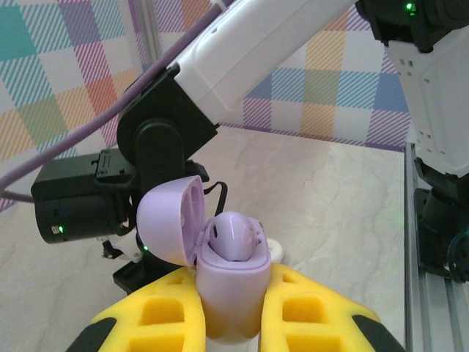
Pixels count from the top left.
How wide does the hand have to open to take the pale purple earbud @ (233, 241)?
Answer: 1.2cm.
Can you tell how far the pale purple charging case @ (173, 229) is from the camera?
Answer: 6.9cm.
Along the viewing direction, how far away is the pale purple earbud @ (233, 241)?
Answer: 7.3cm.
